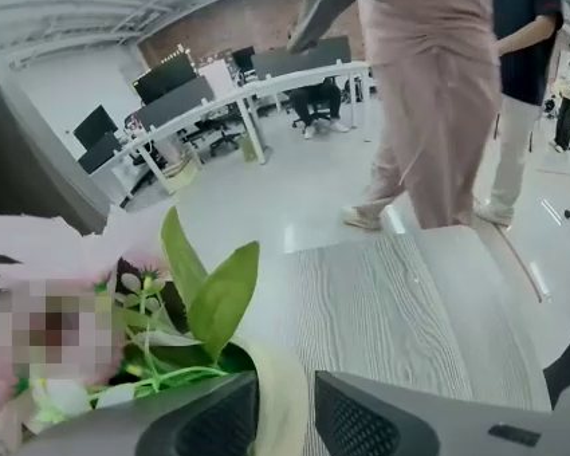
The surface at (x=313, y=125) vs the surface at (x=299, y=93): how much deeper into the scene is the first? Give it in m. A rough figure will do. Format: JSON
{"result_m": 0.3}
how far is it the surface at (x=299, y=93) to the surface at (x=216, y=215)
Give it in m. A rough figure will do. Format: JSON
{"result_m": 1.6}
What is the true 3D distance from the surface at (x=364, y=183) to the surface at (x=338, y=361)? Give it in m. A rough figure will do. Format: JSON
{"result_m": 1.6}
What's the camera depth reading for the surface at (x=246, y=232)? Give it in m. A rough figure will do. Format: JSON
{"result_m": 1.5}
